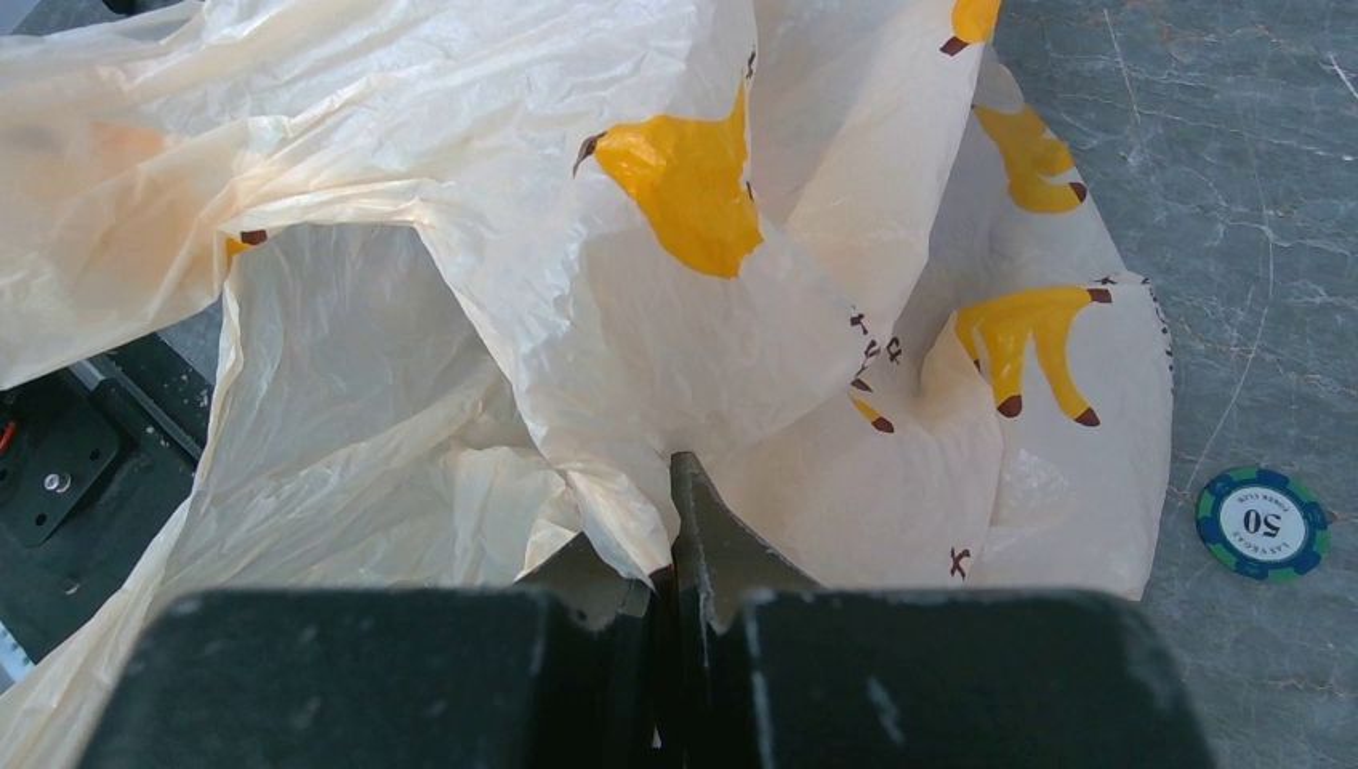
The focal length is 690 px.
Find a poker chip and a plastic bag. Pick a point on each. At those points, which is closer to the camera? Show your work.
Poker chip: at (1261, 516), depth: about 24.9 cm
Plastic bag: at (666, 281), depth: about 11.3 cm
Depths: 11.3 < 24.9
Answer: plastic bag
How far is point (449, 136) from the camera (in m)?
0.130
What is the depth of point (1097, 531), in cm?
21.6
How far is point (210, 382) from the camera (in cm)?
36.3
